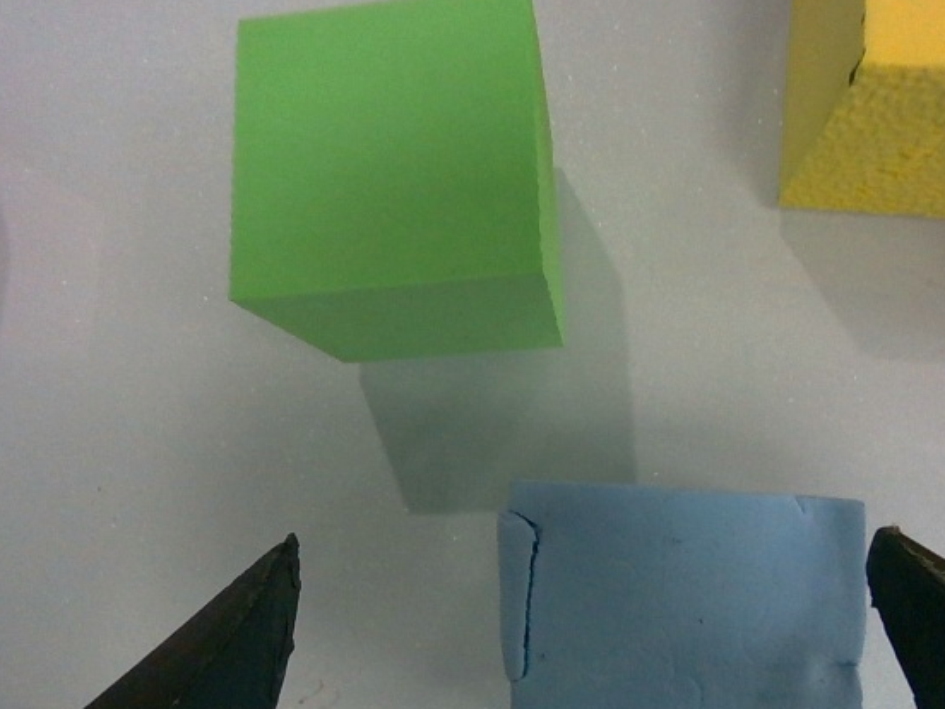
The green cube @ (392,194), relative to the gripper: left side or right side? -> Left.
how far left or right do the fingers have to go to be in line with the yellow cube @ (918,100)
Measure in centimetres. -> Right 7.4 cm.
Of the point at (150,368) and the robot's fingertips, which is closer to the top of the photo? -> The point at (150,368).
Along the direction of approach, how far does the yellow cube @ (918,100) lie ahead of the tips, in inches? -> Around 2.7 in.
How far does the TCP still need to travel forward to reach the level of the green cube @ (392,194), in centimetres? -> Around 6.1 cm.
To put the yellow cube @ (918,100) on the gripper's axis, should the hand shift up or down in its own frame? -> Up.
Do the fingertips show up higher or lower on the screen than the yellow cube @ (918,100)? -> Lower.
